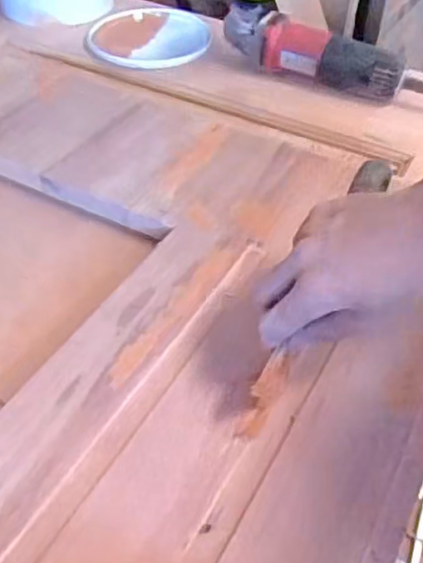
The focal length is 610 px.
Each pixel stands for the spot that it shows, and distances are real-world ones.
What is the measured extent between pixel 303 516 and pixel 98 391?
0.540 ft

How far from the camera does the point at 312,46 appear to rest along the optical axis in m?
0.810

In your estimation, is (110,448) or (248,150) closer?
(110,448)

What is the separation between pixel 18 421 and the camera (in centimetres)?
42.4

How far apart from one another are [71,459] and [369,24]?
1539 millimetres

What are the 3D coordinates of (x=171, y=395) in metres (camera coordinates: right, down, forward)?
(-0.028, 0.081, 0.438)

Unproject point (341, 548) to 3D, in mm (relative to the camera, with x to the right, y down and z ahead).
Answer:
(78, 160, 371)

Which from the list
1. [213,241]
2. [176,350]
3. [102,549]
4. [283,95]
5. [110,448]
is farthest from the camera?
[283,95]

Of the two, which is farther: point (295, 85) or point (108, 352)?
point (295, 85)

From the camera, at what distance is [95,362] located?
45.8 centimetres

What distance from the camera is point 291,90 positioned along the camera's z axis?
2.594 feet

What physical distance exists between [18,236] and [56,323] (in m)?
0.129

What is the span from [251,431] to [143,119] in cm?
39.0

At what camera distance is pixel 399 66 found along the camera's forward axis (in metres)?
0.765

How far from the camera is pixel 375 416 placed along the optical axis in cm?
43.4

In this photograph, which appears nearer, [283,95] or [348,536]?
[348,536]

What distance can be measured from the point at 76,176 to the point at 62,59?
34.0cm

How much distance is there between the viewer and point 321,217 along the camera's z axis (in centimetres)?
40.1

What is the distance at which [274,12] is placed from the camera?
78.5 cm

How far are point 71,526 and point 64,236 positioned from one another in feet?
1.015

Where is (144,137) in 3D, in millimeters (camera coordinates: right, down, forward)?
(-71, -152, 641)

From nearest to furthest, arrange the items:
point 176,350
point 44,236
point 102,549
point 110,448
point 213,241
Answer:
point 102,549 → point 110,448 → point 176,350 → point 213,241 → point 44,236

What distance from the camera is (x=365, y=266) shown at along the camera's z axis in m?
0.369
